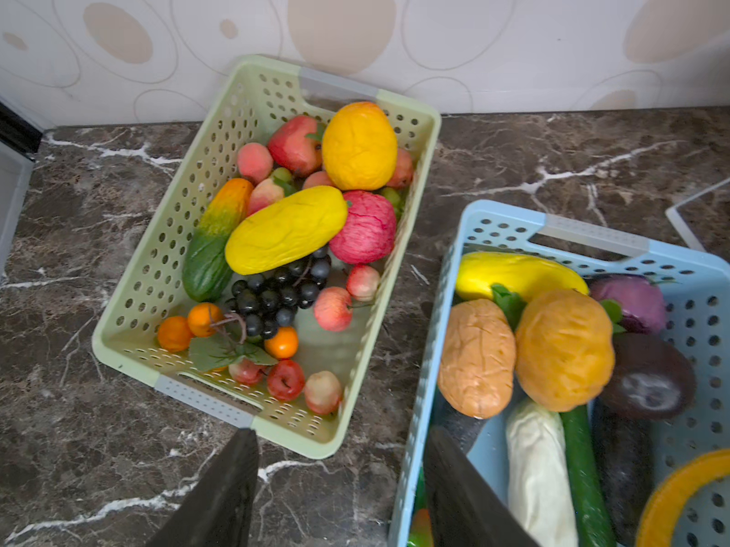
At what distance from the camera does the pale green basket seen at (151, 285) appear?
Roughly 262 mm from the viewpoint.
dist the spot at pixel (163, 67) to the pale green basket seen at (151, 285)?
235 mm
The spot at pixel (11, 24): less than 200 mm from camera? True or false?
False
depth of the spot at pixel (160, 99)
Maybe 359 mm.
